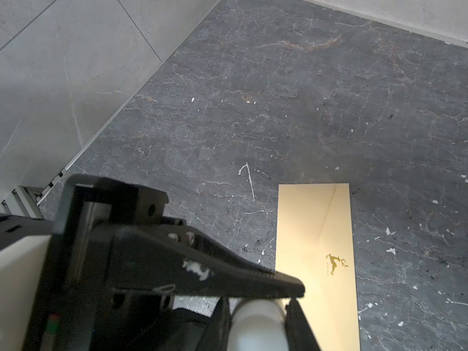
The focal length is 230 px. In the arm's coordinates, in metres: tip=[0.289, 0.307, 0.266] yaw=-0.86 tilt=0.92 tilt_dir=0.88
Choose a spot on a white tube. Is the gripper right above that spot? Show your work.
White tube: pixel (255, 347)
Where the gripper would land: (257, 309)
Error right in the picture: about 0.003 m
Error up in the picture: about -0.009 m
Picture right, in the arm's axes = (cos(yaw), sin(yaw)) = (cos(-0.86), sin(-0.86)) = (0.652, -0.758)
Picture up, in the arm's axes = (-sin(yaw), cos(yaw)) = (0.758, 0.652)
Move = error right * picture right + error up * picture up = 0.003 * (0.652, -0.758) + (-0.009) * (0.758, 0.652) = (-0.005, -0.008) m
New position = tip + move = (0.289, 0.307) + (-0.005, -0.008) = (0.284, 0.299) m
Distance to move = sqrt((-0.005)^2 + (-0.008)^2) = 0.009 m
Lined up (within 0.02 m)? 0.009 < 0.02, so yes
